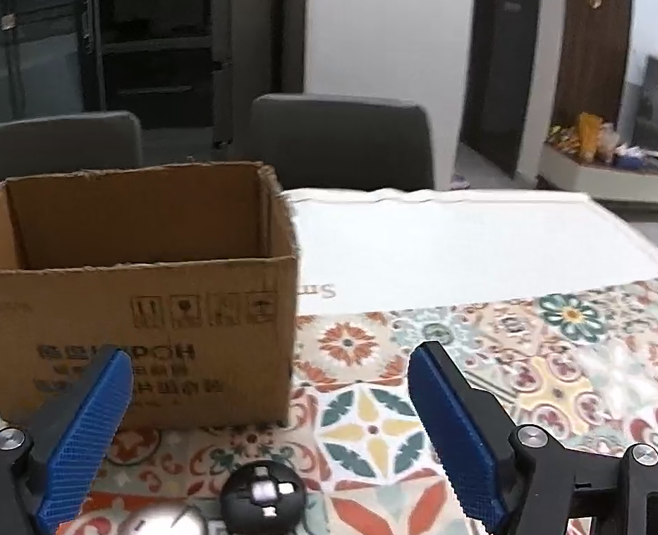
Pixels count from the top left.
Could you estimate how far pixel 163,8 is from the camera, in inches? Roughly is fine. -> 103 in
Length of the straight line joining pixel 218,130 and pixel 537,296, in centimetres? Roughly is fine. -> 145 cm
